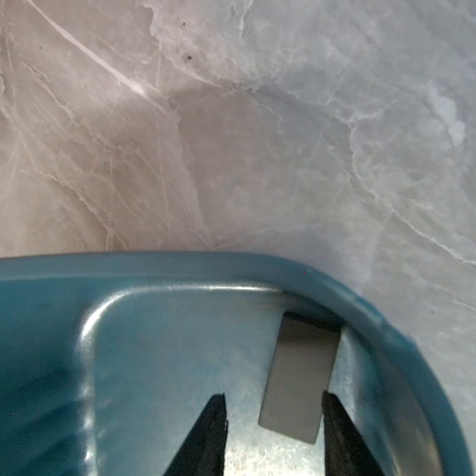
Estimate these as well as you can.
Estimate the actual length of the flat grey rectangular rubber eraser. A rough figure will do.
0.04 metres

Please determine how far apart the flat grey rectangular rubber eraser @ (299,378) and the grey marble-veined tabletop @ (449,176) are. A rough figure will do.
0.10 metres

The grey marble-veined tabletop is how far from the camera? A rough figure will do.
0.11 metres

